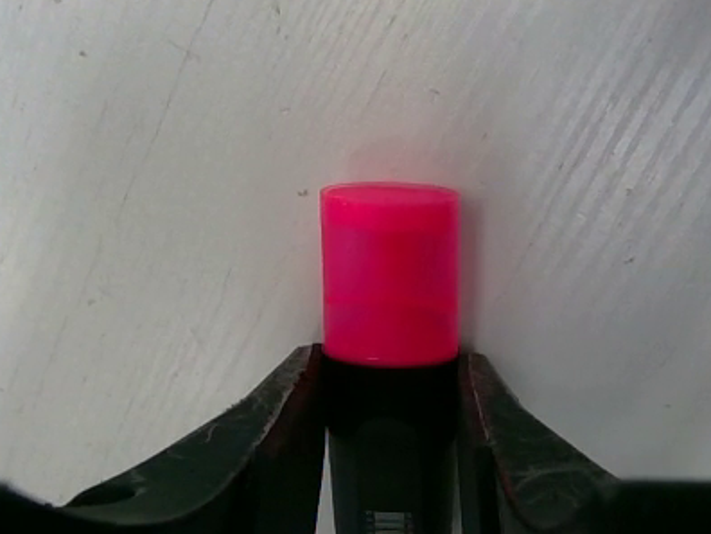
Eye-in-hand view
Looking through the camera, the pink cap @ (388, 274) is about 12.5 cm away.
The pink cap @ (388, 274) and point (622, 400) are 6.0 cm apart.
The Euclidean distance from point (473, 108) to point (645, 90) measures 3.1 cm.
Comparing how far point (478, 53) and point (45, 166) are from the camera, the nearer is point (478, 53).
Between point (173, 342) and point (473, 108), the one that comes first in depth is point (473, 108).
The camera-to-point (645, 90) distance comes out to 12.4 cm.
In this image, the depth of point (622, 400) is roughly 14.3 cm.
